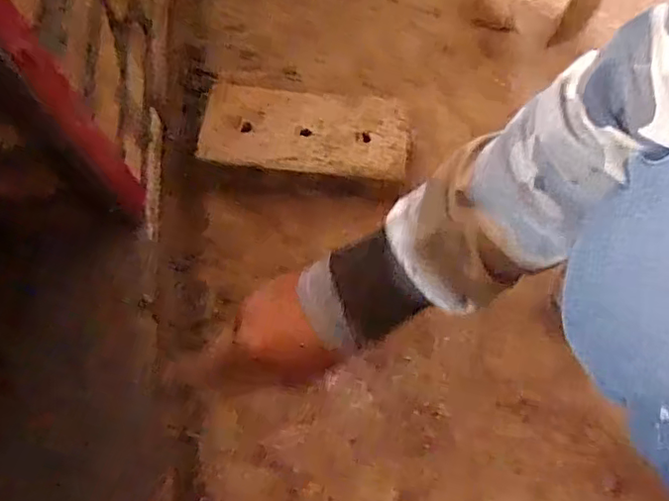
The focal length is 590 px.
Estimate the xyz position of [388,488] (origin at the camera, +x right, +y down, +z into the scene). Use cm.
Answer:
(5.0, 22.4, 55.1)

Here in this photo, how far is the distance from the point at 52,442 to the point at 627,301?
0.539m

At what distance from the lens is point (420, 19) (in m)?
0.812

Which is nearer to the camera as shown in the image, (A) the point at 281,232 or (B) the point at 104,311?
(B) the point at 104,311

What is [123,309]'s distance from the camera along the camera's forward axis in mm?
607

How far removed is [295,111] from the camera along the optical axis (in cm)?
66.7

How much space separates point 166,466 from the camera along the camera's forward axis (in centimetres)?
55.7

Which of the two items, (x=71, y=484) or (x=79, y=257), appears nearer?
(x=71, y=484)

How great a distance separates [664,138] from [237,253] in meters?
0.465

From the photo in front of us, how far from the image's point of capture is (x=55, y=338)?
23.61 inches

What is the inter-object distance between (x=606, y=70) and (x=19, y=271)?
56.6cm

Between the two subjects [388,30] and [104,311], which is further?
[388,30]

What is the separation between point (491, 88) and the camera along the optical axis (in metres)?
0.753

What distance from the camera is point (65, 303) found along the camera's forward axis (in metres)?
0.607

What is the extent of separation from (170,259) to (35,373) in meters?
0.173

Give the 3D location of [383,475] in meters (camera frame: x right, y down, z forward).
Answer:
(0.046, 0.214, 0.556)

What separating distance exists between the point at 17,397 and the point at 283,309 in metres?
0.322

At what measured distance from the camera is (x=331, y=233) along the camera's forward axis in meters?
0.674

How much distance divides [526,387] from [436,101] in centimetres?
37.2

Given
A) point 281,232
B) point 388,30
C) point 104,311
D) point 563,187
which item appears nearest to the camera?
point 563,187

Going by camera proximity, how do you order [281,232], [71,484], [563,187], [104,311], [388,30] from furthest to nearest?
1. [388,30]
2. [281,232]
3. [104,311]
4. [71,484]
5. [563,187]

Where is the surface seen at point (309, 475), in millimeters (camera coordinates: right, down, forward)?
(-24, 215, 559)

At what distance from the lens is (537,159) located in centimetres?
34.7
